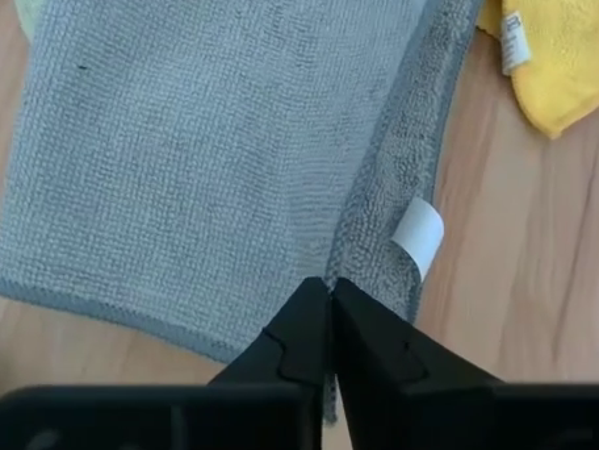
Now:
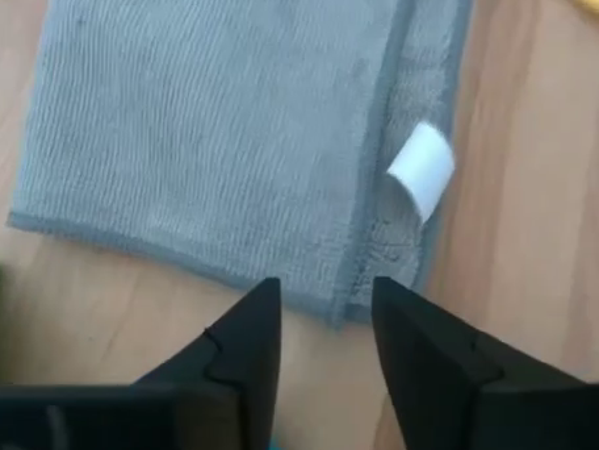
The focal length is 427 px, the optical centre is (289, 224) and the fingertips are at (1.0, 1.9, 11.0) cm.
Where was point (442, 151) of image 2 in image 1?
[435, 219]
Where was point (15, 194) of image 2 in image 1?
out of view
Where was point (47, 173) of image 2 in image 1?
[25, 233]
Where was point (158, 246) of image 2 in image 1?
[146, 318]
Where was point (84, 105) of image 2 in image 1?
[74, 157]
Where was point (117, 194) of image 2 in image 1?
[103, 261]
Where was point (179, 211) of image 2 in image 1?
[174, 280]
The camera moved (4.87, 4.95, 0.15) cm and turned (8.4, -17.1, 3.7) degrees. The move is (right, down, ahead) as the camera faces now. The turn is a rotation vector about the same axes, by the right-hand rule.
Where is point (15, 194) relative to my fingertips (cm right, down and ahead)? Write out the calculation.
Match in image 1: out of view, so can't triangulate
Depth ≈ 15.1 cm
Right of the camera = (x - centre x) * depth / focal length = (15 - 289) * 15.1 / 427 = -9.7 cm
Down from the camera = (y - centre y) * depth / focal length = (194 - 224) * 15.1 / 427 = -1.1 cm
From the fingertips = (right, down, depth) - fingertips = (-9.7, -1.1, 15.1) - (1.0, 1.9, 11.0) = (-10.7, -3.0, 4.1) cm
Between the fingers? no
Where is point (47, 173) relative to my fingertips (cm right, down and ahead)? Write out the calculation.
Match in image 1: (25, 233)
Lens distortion: small
Corrected for the turn = (25, 233) rotated by (-8.4, 17.1, -3.7) degrees = (178, 303)
Parallax in x = 178 - 47 = 131 px
Pixels from centre = 178 - 289 = -111 px
Depth = (focal length * move right - pixels from centre * move ahead) / parallax = (427 * 4.87 - (-111) * 0.15) / 131 = (2079.49 - (-16.65)) / 131 = 2096.14 / 131 = 16.0 cm
Right of the camera = (x - centre x) * depth / focal length = (47 - 289) * 16.0 / 427 = -9.1 cm
Down from the camera = (y - centre y) * depth / focal length = (173 - 224) * 16.0 / 427 = -1.9 cm
From the fingertips = (right, down, depth) - fingertips = (-9.1, -1.9, 16.0) - (1.0, 1.9, 11.0) = (-10.1, -3.8, 5.0) cm
Between the fingers? no
